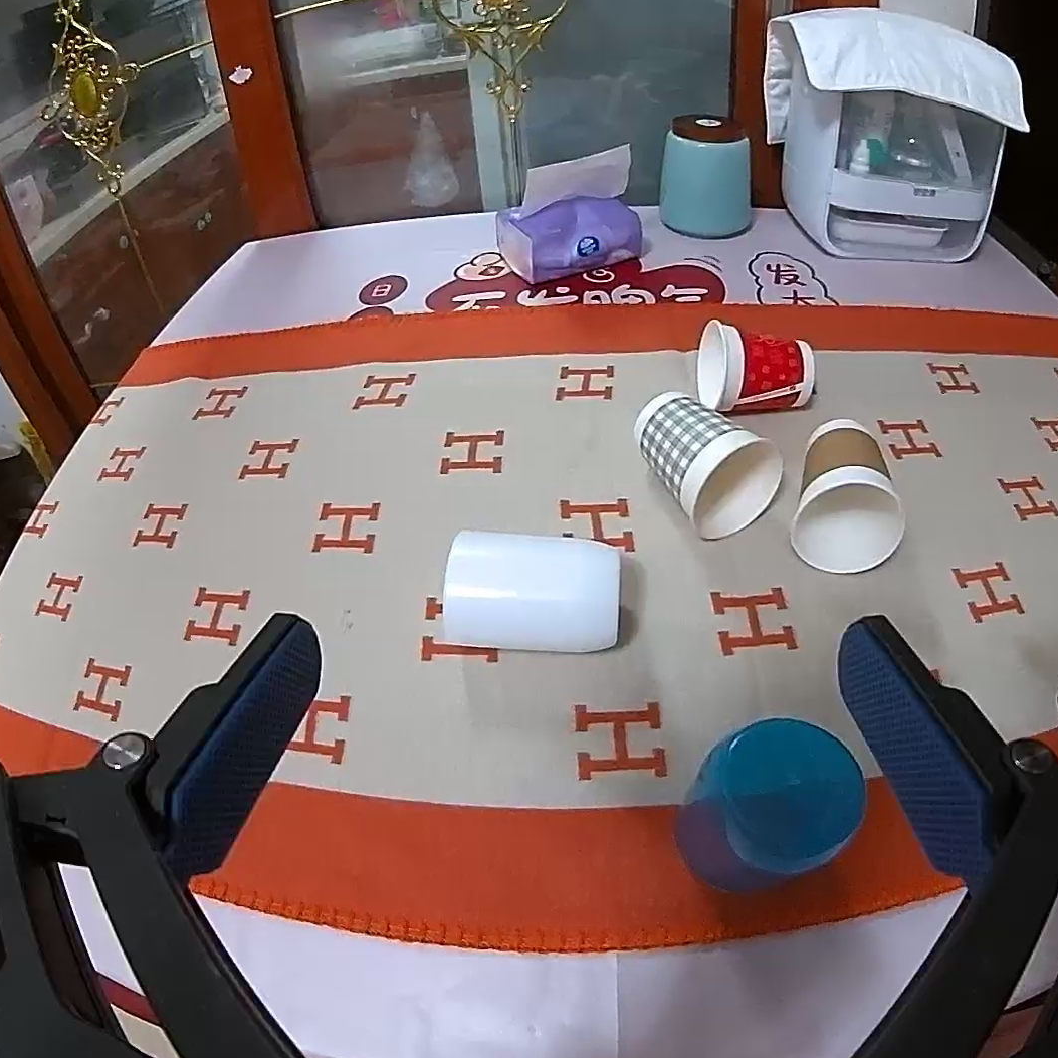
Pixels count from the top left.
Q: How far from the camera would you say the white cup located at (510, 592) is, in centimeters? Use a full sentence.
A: From where the picture was taken, the white cup located at (510, 592) is about 31.1 centimeters away.
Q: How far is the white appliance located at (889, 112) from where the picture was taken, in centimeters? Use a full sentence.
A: Looking through the camera, the white appliance located at (889, 112) is about 55.6 centimeters away.
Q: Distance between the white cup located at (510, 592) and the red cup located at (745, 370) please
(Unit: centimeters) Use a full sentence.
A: The white cup located at (510, 592) and the red cup located at (745, 370) sit about 23.9 centimeters from each other.
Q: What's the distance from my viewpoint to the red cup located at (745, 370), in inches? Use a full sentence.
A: The red cup located at (745, 370) appears at a camera distance of 17.1 inches.
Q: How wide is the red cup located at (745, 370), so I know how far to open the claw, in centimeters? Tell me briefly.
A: The red cup located at (745, 370) is roughly 6.0 centimeters across.
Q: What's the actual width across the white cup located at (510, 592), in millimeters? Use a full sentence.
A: The physical width of the white cup located at (510, 592) comes out to 62 millimeters.
